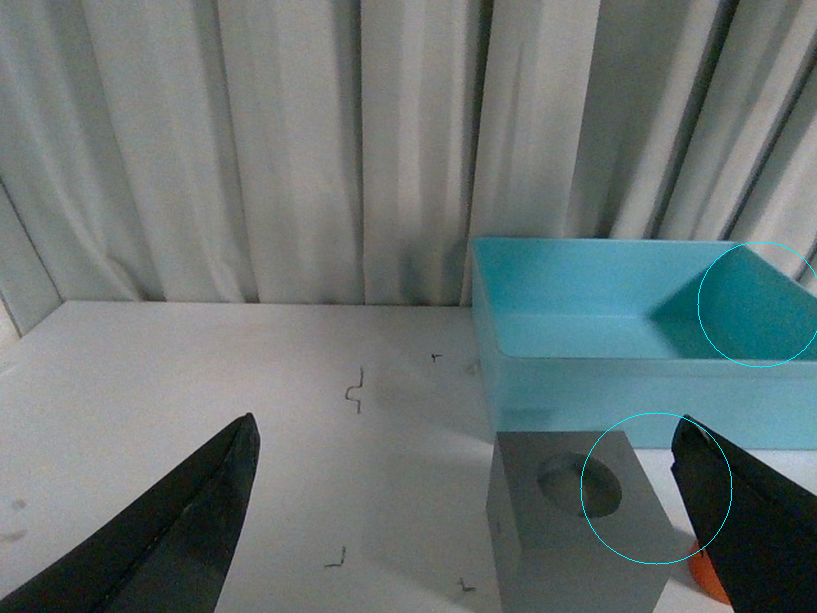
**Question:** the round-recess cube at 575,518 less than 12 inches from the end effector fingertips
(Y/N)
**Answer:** Y

